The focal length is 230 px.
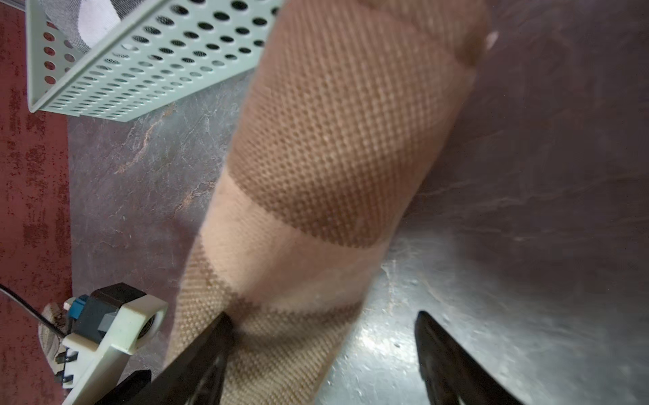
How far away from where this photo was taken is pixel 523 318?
0.356 feet

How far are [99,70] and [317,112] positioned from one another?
206 mm

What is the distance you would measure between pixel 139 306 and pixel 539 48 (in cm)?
29.2

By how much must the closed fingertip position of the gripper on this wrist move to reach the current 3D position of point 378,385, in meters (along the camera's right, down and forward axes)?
(0.036, 0.060, 0.050)

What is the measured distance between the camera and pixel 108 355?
17.2 cm

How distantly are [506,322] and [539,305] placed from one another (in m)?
0.016

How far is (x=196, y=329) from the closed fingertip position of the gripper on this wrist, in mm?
48

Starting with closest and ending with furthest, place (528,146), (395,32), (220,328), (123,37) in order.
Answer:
(395,32)
(220,328)
(528,146)
(123,37)

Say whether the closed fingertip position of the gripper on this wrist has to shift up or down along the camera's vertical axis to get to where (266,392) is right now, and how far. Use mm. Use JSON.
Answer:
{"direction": "down", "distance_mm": 22}

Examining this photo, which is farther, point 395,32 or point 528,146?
point 528,146

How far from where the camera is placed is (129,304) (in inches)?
6.88

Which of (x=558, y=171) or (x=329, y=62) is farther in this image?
(x=558, y=171)

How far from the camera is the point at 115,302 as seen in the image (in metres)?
0.174

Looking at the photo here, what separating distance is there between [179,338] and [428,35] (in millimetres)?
125

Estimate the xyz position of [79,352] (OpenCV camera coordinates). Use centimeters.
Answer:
(-18.2, 10.7, 17.1)

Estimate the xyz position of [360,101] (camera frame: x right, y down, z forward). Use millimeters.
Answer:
(11, -27, 65)

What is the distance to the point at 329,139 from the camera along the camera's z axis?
69mm

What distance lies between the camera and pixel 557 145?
0.333ft

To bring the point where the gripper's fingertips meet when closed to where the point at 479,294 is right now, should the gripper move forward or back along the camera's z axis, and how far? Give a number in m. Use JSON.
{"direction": "forward", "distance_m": 0.022}

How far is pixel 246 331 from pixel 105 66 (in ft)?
0.680

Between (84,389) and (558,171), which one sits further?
(84,389)

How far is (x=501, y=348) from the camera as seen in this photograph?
0.113 m

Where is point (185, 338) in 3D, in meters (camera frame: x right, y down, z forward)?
(-0.050, 0.048, 0.084)

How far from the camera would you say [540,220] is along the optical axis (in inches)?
4.13

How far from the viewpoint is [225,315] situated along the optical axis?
0.085 metres

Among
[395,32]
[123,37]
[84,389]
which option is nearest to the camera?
[395,32]

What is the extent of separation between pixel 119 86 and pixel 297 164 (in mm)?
228
